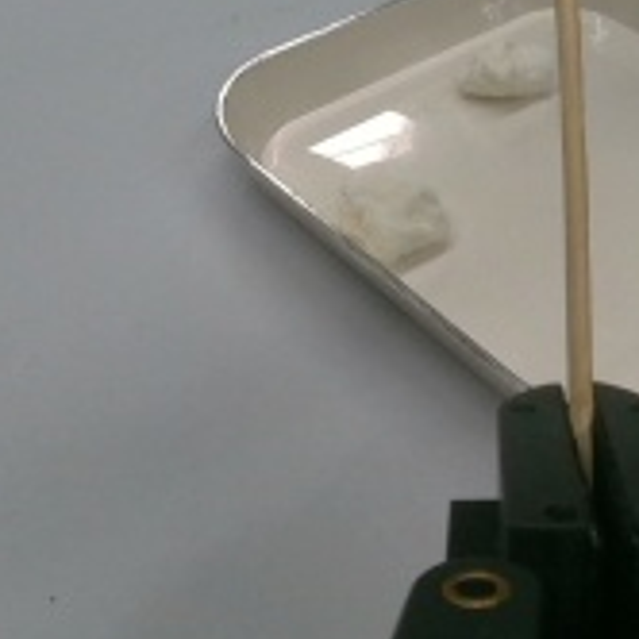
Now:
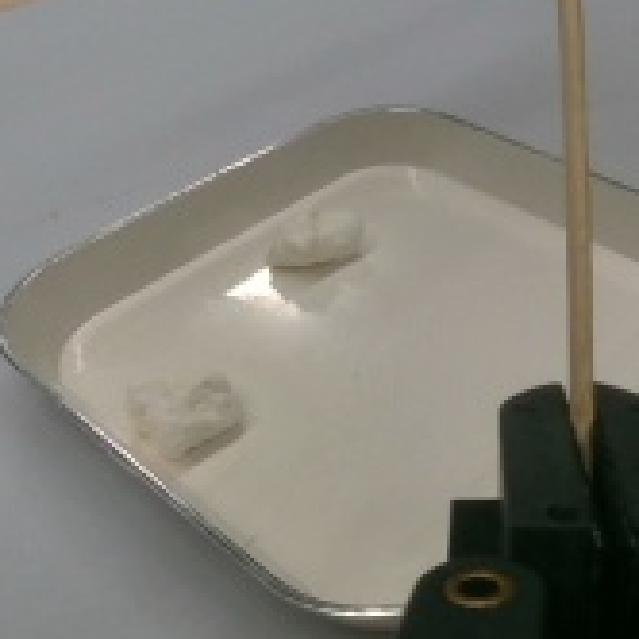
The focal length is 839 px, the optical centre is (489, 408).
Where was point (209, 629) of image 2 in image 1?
[431, 417]
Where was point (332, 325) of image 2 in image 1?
[527, 159]
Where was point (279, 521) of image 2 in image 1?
[490, 331]
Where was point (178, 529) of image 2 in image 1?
[395, 326]
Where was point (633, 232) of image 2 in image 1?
out of view
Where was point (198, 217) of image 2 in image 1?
[399, 33]
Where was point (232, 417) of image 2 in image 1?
[442, 232]
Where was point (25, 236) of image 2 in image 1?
[217, 31]
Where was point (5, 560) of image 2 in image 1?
[236, 332]
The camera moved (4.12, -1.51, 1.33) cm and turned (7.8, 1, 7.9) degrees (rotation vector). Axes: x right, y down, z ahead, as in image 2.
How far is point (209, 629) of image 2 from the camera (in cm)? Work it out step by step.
In image 1: (431, 417)
Lens distortion: small
Without the rotation = (431, 417) rotated by (-7.8, -1, -7.9) degrees = (425, 541)
Disparity in x = 425 - 209 = 216 px
Pixels from centre = 425 - 489 = -64 px
Depth = (focal length × move right - pixels from centre × move ahead) / disparity = (839 × 4.12 - (-64) × 1.33) / 216 = (3456.68 - (-85.12)) / 216 = 3541.8 / 216 = 16.4 cm
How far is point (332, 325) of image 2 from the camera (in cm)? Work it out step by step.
In image 1: (527, 159)
Lens distortion: small
Without the rotation = (527, 159) rotated by (-7.8, -1, -7.9) degrees = (486, 277)
Disparity in x = 486 - 332 = 154 px
Pixels from centre = 486 - 489 = -3 px
Depth = (focal length × move right - pixels from centre × move ahead) / disparity = (839 × 4.12 - (-3) × 1.33) / 154 = (3456.68 - (-3.99)) / 154 = 3460.67 / 154 = 22.5 cm
